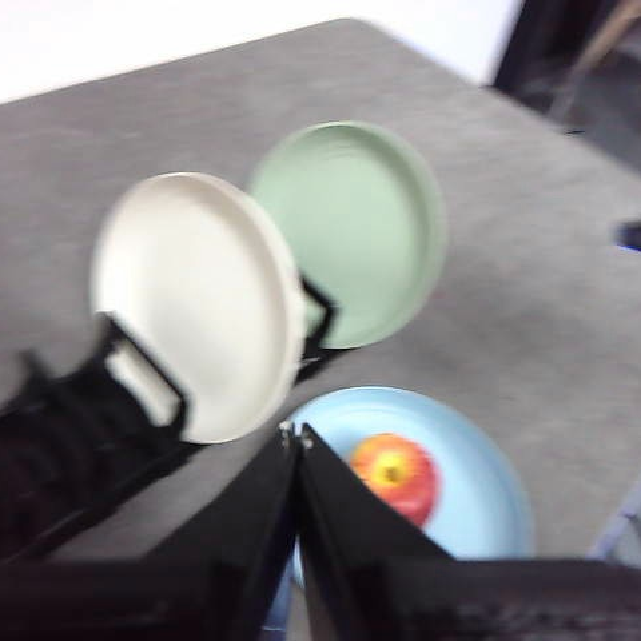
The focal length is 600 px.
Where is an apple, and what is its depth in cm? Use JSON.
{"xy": [387, 461], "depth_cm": 44.1}
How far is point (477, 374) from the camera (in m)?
0.592
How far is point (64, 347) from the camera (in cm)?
54.2
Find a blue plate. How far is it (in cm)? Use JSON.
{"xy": [480, 520], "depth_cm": 48.3}
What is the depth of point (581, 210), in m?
0.812
